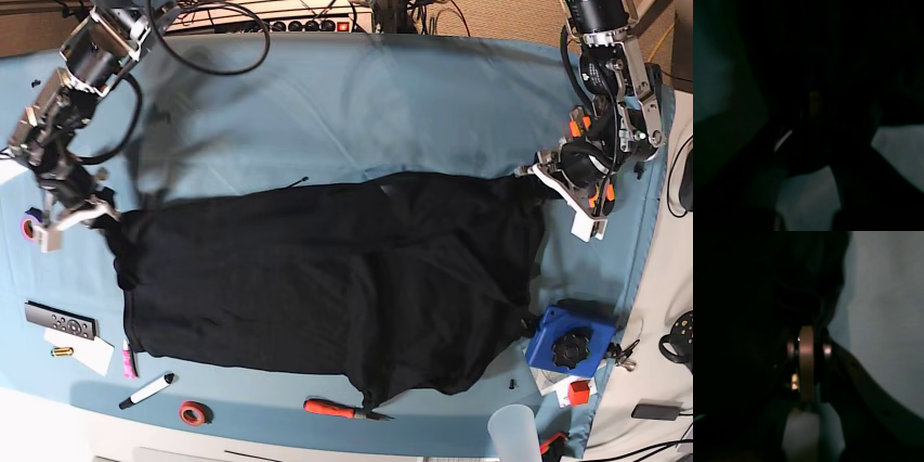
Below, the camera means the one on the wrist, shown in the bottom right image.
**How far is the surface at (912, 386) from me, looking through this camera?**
Roughly 112 mm from the viewpoint.

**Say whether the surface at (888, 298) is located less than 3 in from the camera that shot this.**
no

